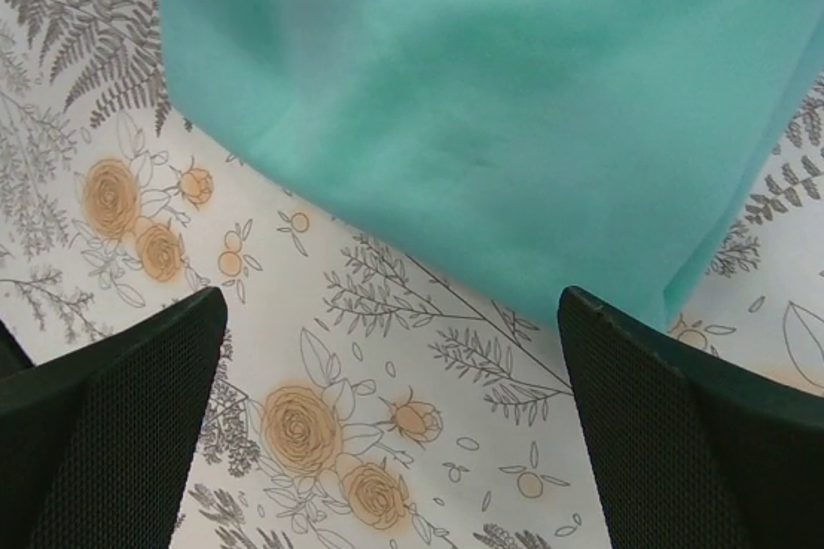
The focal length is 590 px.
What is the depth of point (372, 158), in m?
0.191
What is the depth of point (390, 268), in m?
0.224
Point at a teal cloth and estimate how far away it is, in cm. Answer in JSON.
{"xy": [533, 70], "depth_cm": 16.9}
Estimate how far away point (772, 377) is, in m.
0.172
